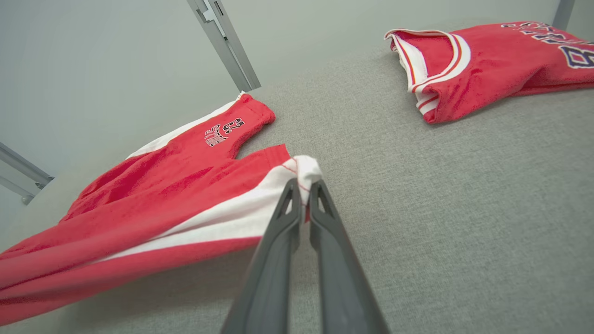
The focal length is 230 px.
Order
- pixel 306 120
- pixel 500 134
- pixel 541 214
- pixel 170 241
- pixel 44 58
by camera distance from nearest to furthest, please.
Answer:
1. pixel 170 241
2. pixel 541 214
3. pixel 500 134
4. pixel 306 120
5. pixel 44 58

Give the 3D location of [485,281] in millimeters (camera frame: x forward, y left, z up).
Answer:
(144, -124, -76)

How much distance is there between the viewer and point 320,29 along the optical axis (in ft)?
2.154

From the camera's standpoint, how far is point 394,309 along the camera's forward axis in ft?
0.498

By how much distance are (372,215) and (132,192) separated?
0.288 metres

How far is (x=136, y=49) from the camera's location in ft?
2.157

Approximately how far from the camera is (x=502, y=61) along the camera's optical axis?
22.8 cm

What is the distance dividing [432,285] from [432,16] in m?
0.769

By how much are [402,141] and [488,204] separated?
9.0 centimetres

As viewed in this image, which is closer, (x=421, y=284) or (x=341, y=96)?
(x=421, y=284)

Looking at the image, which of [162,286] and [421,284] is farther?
[162,286]

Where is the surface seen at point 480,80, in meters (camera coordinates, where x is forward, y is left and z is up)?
(0.223, -0.185, 0.085)

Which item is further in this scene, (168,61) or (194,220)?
(168,61)

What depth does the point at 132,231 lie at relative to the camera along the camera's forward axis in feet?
0.477

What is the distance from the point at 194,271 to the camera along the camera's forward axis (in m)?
0.212

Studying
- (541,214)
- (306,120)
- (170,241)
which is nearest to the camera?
(170,241)

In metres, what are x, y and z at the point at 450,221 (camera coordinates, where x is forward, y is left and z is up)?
(0.172, -0.117, -0.042)

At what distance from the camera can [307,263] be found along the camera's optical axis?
0.185 m

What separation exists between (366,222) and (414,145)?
94mm

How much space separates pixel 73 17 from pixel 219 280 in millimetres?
832

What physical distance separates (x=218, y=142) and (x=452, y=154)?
272mm

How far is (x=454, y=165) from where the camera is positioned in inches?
7.77

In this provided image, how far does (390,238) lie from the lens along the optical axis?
0.582 feet
